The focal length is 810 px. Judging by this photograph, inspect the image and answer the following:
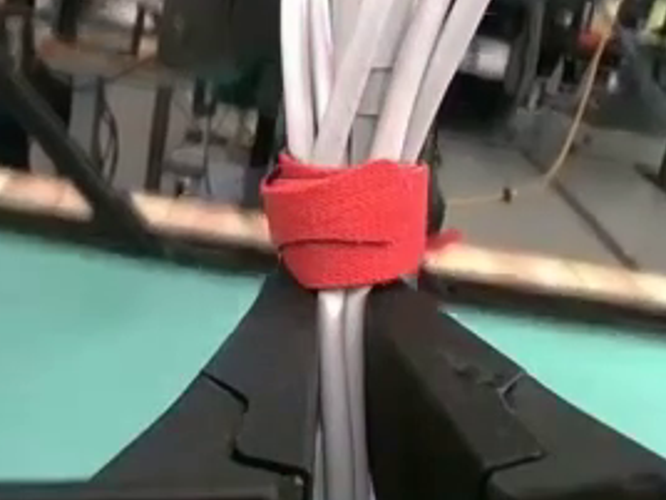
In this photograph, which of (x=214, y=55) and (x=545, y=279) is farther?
(x=545, y=279)

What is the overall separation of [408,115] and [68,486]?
6.6cm

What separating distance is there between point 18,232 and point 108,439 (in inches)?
10.44

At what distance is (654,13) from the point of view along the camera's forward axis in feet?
11.916

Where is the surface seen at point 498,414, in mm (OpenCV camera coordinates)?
(14, 14, 70)

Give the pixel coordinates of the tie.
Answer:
[346, 227]

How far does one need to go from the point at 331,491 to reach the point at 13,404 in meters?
0.392

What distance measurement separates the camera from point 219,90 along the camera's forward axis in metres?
0.278

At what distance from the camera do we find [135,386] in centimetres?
47.4

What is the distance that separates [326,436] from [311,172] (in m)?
0.030

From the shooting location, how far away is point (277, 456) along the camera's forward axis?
62mm

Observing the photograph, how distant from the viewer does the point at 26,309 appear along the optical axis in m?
0.528

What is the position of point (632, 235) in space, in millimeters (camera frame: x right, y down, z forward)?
(1149, -65, 3217)

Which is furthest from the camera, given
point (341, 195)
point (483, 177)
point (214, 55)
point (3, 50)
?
point (483, 177)

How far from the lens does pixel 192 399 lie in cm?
7.1

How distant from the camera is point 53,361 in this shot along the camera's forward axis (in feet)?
1.581

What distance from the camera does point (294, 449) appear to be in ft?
0.208

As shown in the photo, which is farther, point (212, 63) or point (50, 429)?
point (50, 429)
